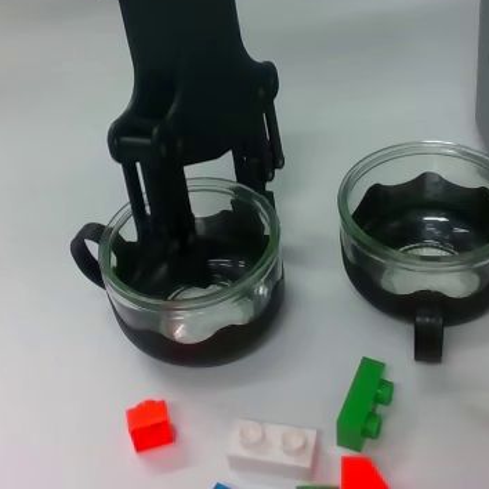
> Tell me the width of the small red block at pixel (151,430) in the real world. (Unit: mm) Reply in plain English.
Side to side, the width of the small red block at pixel (151,430) is about 15 mm.
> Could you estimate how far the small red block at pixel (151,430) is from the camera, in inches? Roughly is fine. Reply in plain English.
Relative to the camera, the small red block at pixel (151,430) sits at a depth of 12 in.
